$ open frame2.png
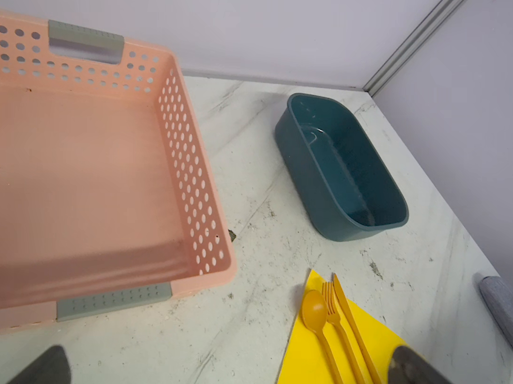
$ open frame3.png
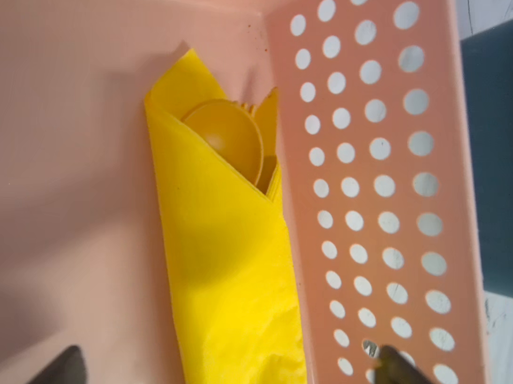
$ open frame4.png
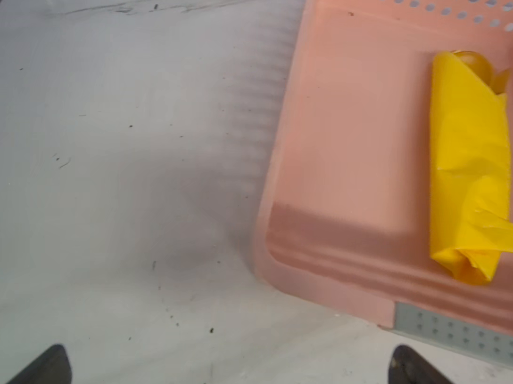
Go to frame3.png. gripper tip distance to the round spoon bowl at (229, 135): 7.5 centimetres.
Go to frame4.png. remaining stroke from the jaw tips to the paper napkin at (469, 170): 14.0 centimetres.
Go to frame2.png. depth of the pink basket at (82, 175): 35.6 centimetres.
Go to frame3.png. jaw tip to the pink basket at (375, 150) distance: 9.6 centimetres.
